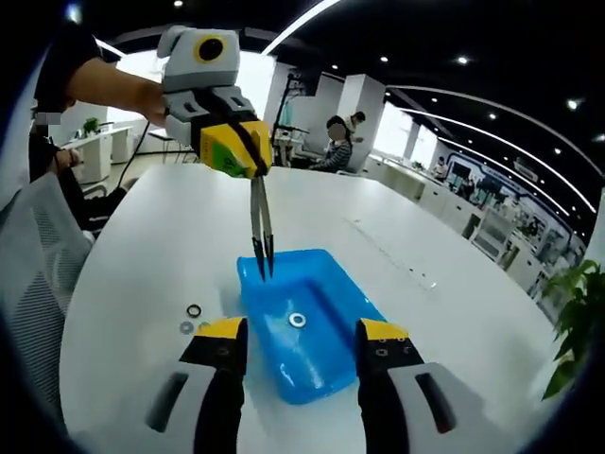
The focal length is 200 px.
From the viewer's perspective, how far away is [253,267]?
225 mm

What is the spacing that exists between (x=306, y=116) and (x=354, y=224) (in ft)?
14.533

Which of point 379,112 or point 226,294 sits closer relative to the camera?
point 226,294

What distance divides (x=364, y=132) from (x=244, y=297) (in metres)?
4.536

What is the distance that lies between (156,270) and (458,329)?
0.482 metres

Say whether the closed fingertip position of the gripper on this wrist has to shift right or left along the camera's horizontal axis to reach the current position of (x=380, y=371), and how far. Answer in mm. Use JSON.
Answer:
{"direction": "right", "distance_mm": 25}

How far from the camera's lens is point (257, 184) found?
12.3 cm

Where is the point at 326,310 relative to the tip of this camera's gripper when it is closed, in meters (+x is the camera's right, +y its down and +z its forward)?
(0.025, 0.040, 0.114)

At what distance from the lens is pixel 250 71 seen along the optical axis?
10.284 ft

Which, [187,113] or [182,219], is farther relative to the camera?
[182,219]

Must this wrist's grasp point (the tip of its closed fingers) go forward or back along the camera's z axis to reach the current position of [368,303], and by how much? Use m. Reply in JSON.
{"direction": "forward", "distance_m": 0.073}

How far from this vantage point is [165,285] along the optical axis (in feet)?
0.674

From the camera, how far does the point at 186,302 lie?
0.645ft

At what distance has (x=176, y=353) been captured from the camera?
0.140 meters

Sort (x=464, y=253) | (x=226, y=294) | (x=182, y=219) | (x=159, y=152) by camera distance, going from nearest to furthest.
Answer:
(x=226, y=294) → (x=182, y=219) → (x=464, y=253) → (x=159, y=152)

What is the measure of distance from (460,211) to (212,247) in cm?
254.1

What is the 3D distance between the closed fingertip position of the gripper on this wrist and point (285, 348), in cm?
8.6

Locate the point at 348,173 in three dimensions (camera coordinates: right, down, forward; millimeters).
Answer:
(501, -643, 2141)

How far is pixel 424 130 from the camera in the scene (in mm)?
5021

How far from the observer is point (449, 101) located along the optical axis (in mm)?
2704

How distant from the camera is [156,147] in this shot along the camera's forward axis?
3100 mm

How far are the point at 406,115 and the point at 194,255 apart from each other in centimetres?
646.9

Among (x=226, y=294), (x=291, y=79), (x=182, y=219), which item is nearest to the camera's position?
(x=226, y=294)

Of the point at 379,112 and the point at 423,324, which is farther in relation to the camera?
the point at 379,112

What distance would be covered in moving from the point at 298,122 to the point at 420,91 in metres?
2.938

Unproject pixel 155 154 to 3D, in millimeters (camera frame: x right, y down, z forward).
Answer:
(-3191, -1642, 3195)

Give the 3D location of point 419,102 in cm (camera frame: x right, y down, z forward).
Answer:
(292.4, -324.5, 364.9)
